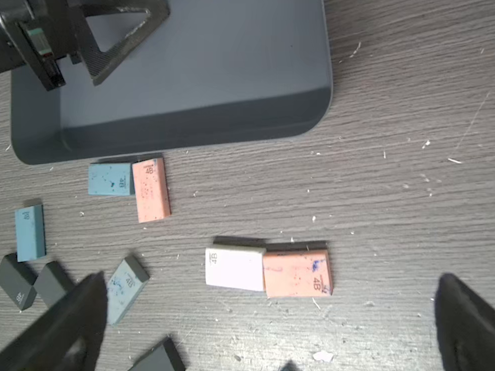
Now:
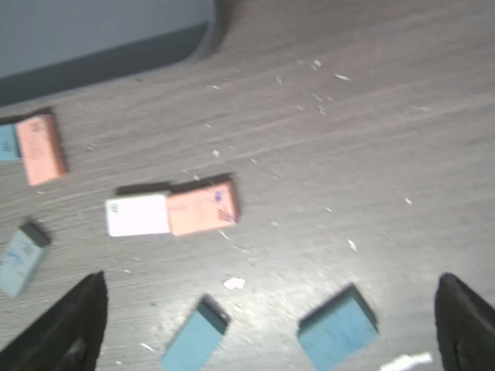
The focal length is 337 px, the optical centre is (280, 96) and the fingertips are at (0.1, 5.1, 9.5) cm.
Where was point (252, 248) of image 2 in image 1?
[345, 324]
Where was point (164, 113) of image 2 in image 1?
[266, 172]
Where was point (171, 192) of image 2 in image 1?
[267, 251]
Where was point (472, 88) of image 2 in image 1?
out of view
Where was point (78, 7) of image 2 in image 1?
[197, 65]
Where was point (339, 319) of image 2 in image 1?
out of view
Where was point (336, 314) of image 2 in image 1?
out of view
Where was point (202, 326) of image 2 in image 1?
out of view
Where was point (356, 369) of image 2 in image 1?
out of view
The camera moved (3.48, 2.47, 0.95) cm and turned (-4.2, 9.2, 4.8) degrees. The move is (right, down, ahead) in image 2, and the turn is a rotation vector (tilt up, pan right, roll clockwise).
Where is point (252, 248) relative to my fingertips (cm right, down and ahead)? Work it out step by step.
Same point in image 1: (345, 324)
Lens distortion: small
Without the rotation = (345, 324) rotated by (4.2, -9.2, -4.8) degrees = (305, 282)
Disparity in x = 305 - 252 = 53 px
Pixels from centre = 305 - 280 = 25 px
Depth = (focal length * move right - pixels from centre * move ahead) / disparity = (337 * 3.48 - 25 * 0.95) / 53 = (1172.76 - 23.75) / 53 = 1149.01 / 53 = 21.7 cm
Right of the camera: about -1.8 cm
Down from the camera: about 9.1 cm
Offset = (right, down, depth) - fingertips = (-1.8, 9.1, 21.7) - (0.1, 5.1, 9.5) = (-1.9, 4.0, 12.2) cm
Between the fingers? no
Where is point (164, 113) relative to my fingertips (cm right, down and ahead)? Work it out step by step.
Same point in image 1: (266, 172)
Lens distortion: small
Without the rotation = (266, 172) rotated by (4.2, -9.2, -4.8) degrees = (217, 151)
Disparity in x = 217 - 164 = 53 px
Pixels from centre = 217 - 280 = -63 px
Depth = (focal length * move right - pixels from centre * move ahead) / disparity = (337 * 3.48 - (-63) * 0.95) / 53 = (1172.76 - (-59.85)) / 53 = 1232.61 / 53 = 23.3 cm
Right of the camera = (x - centre x) * depth / focal length = (164 - 280) * 23.3 / 337 = -8.0 cm
Down from the camera = (y - centre y) * depth / focal length = (113 - 96) * 23.3 / 337 = 1.2 cm
Offset = (right, down, depth) - fingertips = (-8.0, 1.2, 23.3) - (0.1, 5.1, 9.5) = (-8.1, -3.9, 13.8) cm
Between the fingers? no
